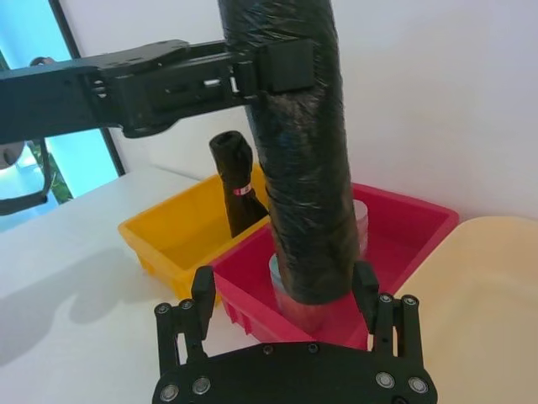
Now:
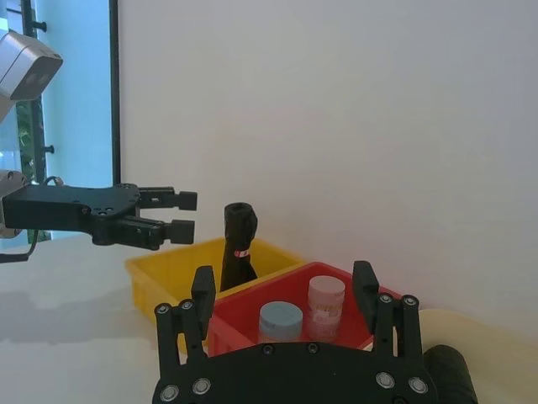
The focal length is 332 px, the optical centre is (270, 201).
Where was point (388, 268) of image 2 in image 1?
[418, 174]
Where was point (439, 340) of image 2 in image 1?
[488, 251]
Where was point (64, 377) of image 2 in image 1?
[83, 363]
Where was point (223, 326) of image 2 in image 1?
[229, 288]
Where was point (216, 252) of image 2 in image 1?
[216, 191]
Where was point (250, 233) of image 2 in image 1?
[246, 166]
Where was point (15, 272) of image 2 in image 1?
[21, 254]
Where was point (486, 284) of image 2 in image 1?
out of view
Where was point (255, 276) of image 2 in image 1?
[265, 211]
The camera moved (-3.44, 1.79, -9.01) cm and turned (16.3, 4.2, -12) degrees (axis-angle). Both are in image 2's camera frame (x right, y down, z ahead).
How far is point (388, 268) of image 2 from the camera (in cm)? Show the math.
Same point in image 1: (418, 174)
Lens distortion: small
Without the rotation = (418, 174) rotated by (-16.3, -4.2, 12) degrees = (386, 297)
Disparity in y = 297 - 268 = 29 px
Pixels from centre = 297 - 201 = 96 px
Depth = (focal length * move down - pixels from centre * move ahead) / disparity = (332 * 1.79 - 96 * (-9.01)) / 29 = (594.28 - (-864.96)) / 29 = 1459.24 / 29 = 50.3 cm
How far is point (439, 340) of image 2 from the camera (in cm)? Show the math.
Same point in image 1: (488, 251)
Lens distortion: small
Without the rotation = (488, 251) rotated by (-16.3, -4.2, 12) degrees = (450, 396)
Disparity in y = 396 - 340 = 56 px
Pixels from centre = 396 - 201 = 195 px
Depth = (focal length * move down - pixels from centre * move ahead) / disparity = (332 * 1.79 - 195 * (-9.01)) / 56 = (594.28 - (-1756.95)) / 56 = 2351.23 / 56 = 42.0 cm
